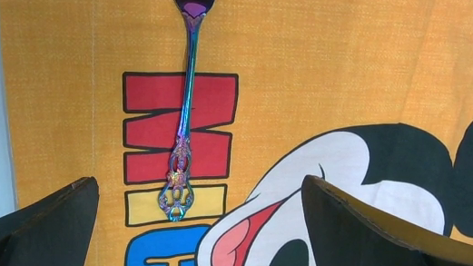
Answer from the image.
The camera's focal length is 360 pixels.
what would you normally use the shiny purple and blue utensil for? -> eating or serving food
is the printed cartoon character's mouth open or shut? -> open
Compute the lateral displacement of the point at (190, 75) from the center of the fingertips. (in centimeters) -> left 0.5 centimeters
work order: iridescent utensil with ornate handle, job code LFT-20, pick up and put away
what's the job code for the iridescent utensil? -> the job code is LFT-20.
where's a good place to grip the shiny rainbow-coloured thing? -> the thin part of its handle
